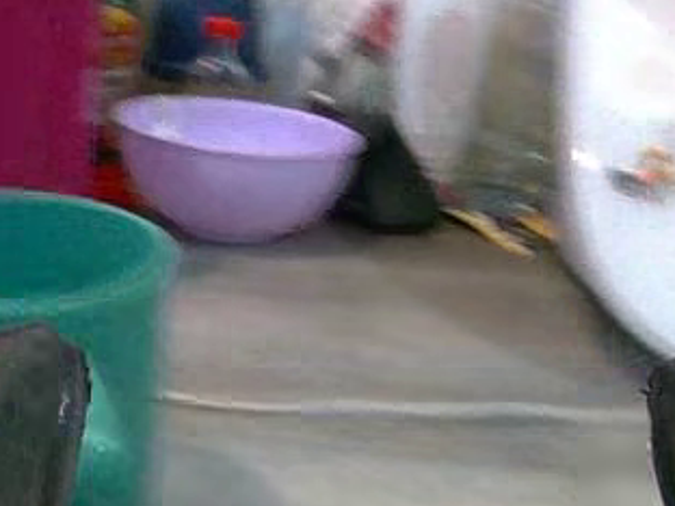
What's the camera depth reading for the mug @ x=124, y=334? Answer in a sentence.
From the lens, the mug @ x=124, y=334 is about 0.193m away.
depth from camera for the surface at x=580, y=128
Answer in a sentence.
Along the camera's viewing axis, the surface at x=580, y=128 is 0.414m out.
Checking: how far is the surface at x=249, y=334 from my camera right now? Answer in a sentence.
In camera coordinates, the surface at x=249, y=334 has a depth of 0.387m.
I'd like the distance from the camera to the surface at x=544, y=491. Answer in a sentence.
The range from the camera to the surface at x=544, y=491 is 0.296m.
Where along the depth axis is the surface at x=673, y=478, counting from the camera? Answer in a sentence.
The z-distance from the camera to the surface at x=673, y=478 is 0.097m.
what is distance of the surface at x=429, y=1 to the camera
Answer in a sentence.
The surface at x=429, y=1 sits 0.563m from the camera.
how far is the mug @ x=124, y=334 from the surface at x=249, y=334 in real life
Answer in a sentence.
Measured point to point, the surface at x=249, y=334 and the mug @ x=124, y=334 are 0.194m apart.
